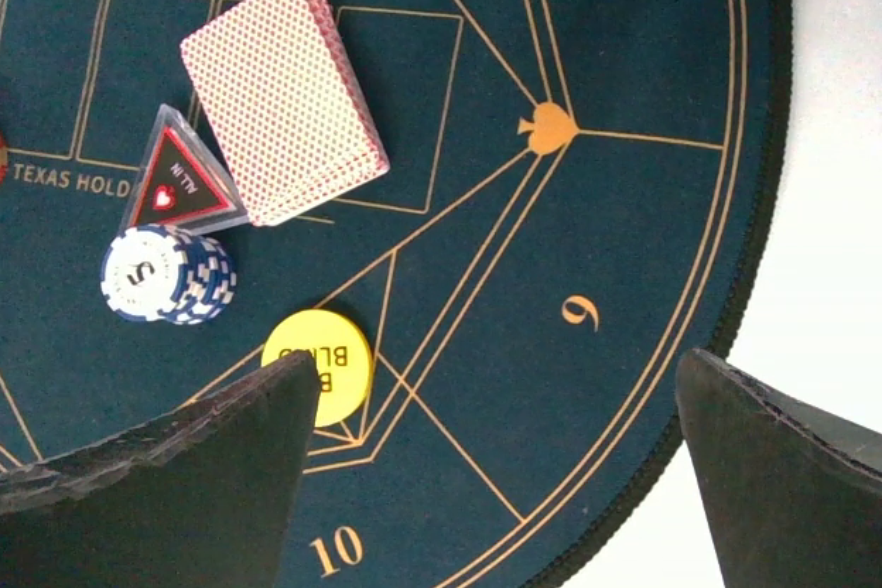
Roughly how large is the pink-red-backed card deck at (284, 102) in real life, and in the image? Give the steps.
Real size ≈ 9.7 cm
Endpoints: (242, 2), (326, 200)
Apparent size = √((326 − 242)² + (200 − 2)²) = 215 px
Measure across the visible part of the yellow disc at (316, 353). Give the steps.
Real size ≈ 5.1 cm
Endpoints: (285, 318), (361, 404)
Apparent size = √((361 − 285)² + (404 − 318)²) = 115 px
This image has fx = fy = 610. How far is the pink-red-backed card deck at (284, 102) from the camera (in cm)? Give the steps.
Depth = focal length × real size / apparent size = 610 × 9.7 / 215 = 27.5 cm
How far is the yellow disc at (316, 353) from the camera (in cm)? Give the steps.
Depth = focal length × real size / apparent size = 610 × 5.1 / 115 = 27.1 cm
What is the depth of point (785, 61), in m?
0.24
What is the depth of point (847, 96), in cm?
23.6
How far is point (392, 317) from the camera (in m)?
0.26
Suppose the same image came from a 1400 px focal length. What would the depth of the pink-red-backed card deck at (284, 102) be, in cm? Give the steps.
Depth = focal length × real size / apparent size = 1400 × 9.7 / 215 = 63.2 cm
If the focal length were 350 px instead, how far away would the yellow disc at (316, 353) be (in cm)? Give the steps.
Depth = focal length × real size / apparent size = 350 × 5.1 / 115 = 15.5 cm
